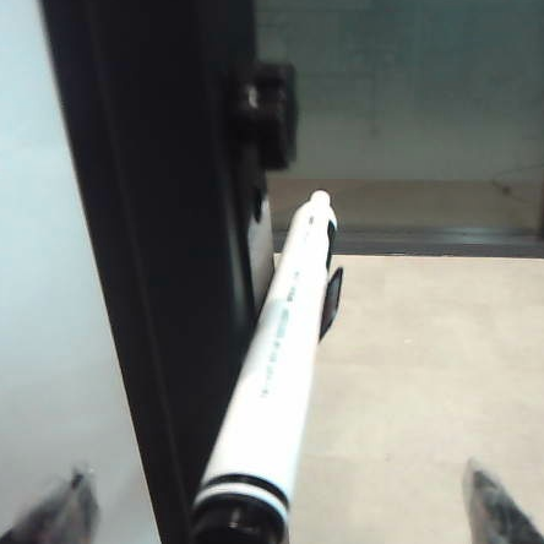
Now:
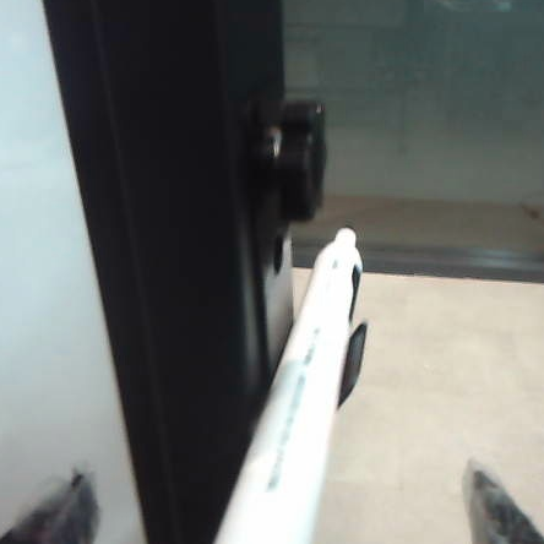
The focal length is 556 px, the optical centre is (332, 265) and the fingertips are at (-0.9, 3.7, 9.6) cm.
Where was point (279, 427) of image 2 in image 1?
[267, 350]
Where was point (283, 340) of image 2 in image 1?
[266, 285]
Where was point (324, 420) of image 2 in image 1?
[312, 348]
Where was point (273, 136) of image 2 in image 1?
[248, 92]
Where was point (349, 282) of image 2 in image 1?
[325, 235]
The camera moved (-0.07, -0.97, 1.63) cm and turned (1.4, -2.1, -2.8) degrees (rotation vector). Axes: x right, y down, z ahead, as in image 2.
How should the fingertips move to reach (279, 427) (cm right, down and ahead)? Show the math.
Match in image 1: (267, 350)
Lens distortion: small
With the camera's turn undone = (267, 350) rotated by (-1.4, 2.1, 2.8) degrees = (283, 361)
Parallax in y = 361 - 427 = -66 px
Pixels from centre = 361 - 265 = 96 px
Depth = (focal length · move down - pixels from centre · move ahead) / parallax = (556 · (-0.97) - 96 · 1.63) / (-66) = (-539.32 - 156.48) / (-66) = -695.8 / (-66) = 10.5 cm
Right of the camera = (x - centre x) · depth / focal length = (279 - 332) · 10.5 / 556 = -1.0 cm
Down from the camera = (y - centre y) · depth / focal length = (427 - 265) · 10.5 / 556 = 3.1 cm
From the fingertips = (right, down, depth) - fingertips = (-1.0, 3.1, 10.5) - (-0.9, 3.7, 9.6) = (-0.1, -0.6, 0.9) cm
Between the fingers? maybe
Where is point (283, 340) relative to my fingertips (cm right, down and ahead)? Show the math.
Match in image 1: (266, 285)
Lens distortion: small
With the camera's turn undone = (266, 285) rotated by (-1.4, 2.1, 2.8) degrees = (285, 296)
Parallax in y = 296 - 340 = -44 px
Pixels from centre = 296 - 265 = 31 px
Depth = (focal length · move down - pixels from centre · move ahead) / parallax = (556 · (-0.97) - 31 · 1.63) / (-44) = (-539.32 - 50.53) / (-44) = -589.85 / (-44) = 13.4 cm
Right of the camera = (x - centre x) · depth / focal length = (283 - 332) · 13.4 / 556 = -1.2 cm
Down from the camera = (y - centre y) · depth / focal length = (340 - 265) · 13.4 / 556 = 1.8 cm
From the fingertips = (right, down, depth) - fingertips = (-1.2, 1.8, 13.4) - (-0.9, 3.7, 9.6) = (-0.3, -1.9, 3.8) cm
Between the fingers? no
